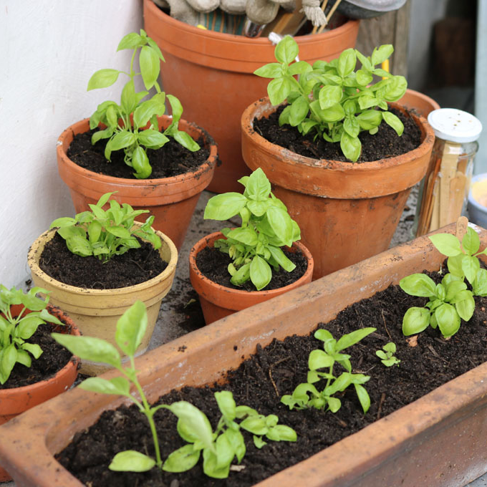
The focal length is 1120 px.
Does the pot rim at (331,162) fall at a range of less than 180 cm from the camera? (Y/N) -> Y
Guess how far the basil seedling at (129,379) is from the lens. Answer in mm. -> I'd say 817 mm.
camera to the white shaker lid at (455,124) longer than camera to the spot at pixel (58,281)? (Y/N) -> Y
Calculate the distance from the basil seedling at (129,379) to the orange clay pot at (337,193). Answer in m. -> 0.331 m
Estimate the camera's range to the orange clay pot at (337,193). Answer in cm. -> The orange clay pot at (337,193) sits about 105.9 cm away.
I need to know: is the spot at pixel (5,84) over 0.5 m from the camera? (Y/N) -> Y
